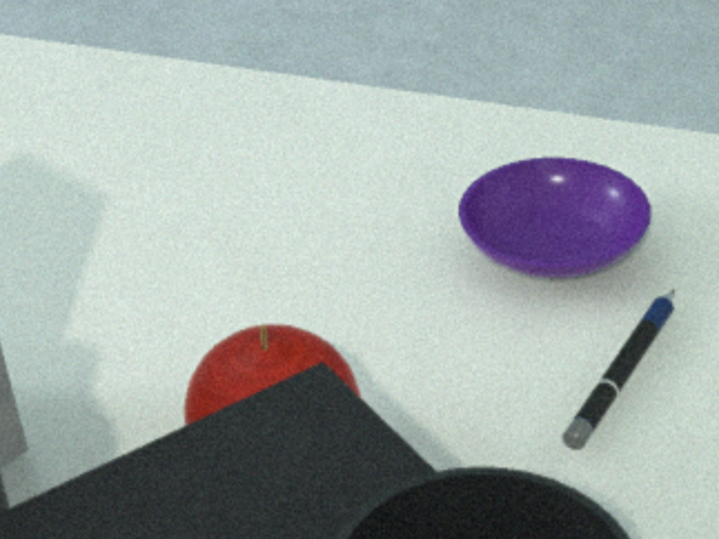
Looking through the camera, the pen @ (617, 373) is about 61.4 cm away.
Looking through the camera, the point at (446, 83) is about 263.1 cm away.
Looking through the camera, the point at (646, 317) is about 64.1 cm away.
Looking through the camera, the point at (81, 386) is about 64.0 cm away.
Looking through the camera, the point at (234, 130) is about 79.7 cm away.
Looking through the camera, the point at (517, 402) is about 61.7 cm away.
